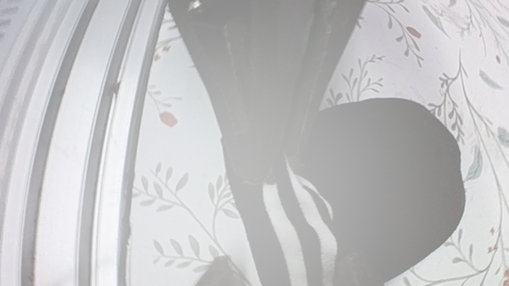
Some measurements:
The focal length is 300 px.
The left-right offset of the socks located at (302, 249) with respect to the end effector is 0.2 inches to the right.
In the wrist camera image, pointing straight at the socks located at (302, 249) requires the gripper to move up.
